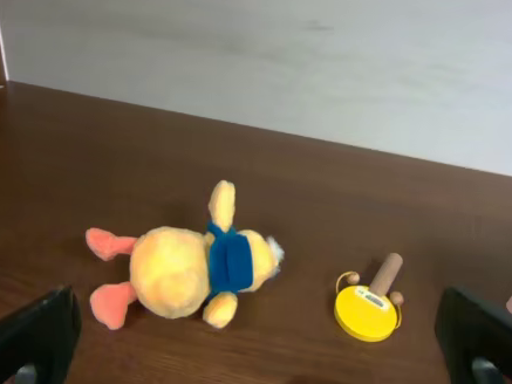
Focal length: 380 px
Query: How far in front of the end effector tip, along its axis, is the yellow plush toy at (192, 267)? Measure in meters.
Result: 0.144 meters from the fingertips.
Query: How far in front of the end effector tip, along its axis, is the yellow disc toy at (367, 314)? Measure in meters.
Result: 0.158 meters from the fingertips.
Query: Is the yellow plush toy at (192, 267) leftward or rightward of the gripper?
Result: Left, I think.
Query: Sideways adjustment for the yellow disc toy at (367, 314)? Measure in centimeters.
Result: I'd say 8.8 centimeters right.
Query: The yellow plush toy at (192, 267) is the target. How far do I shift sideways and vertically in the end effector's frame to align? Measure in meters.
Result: You'd move 0.048 meters left and 0.107 meters down.
